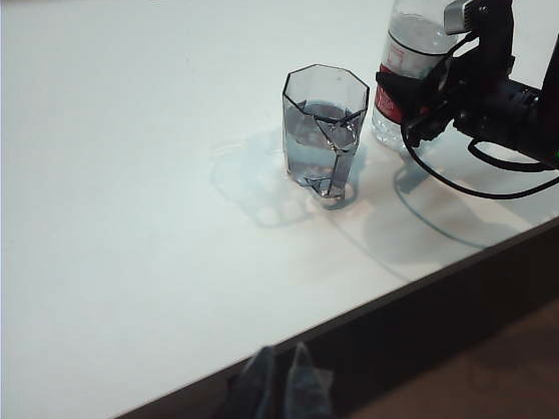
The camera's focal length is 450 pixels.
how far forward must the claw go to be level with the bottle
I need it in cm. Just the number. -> 36.6
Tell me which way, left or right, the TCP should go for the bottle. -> right
